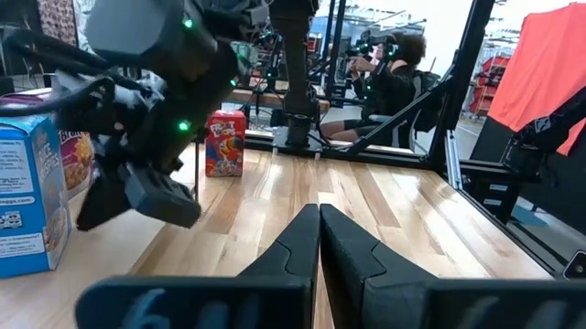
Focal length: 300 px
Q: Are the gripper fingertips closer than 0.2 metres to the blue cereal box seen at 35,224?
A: no
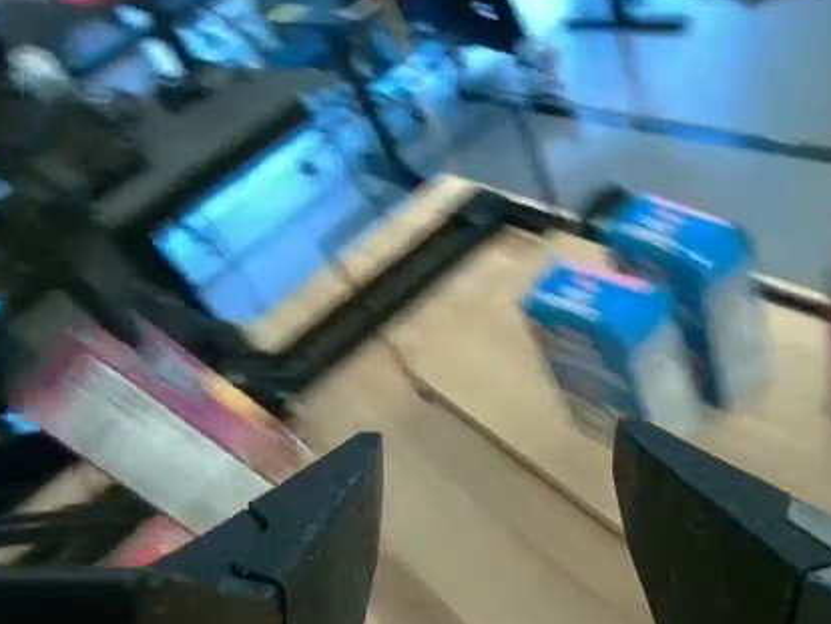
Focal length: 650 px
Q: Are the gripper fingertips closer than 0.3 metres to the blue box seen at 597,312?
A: yes
